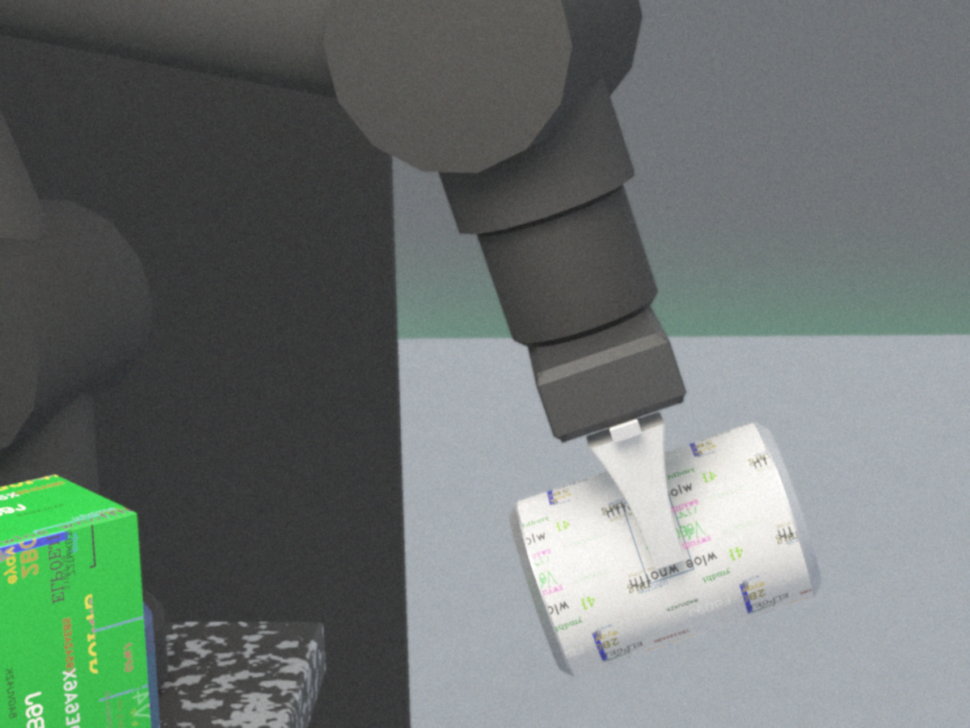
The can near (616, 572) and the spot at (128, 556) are 19.9 centimeters apart.
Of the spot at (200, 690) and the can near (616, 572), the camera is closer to the can near (616, 572).
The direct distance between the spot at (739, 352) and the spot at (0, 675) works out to 460.7 centimeters.
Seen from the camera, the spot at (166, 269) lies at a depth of 131.1 centimeters.
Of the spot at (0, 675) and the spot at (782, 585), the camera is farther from the spot at (782, 585).
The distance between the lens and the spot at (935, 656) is 339.7 centimeters.
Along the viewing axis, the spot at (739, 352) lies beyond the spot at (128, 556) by 451.5 centimeters.
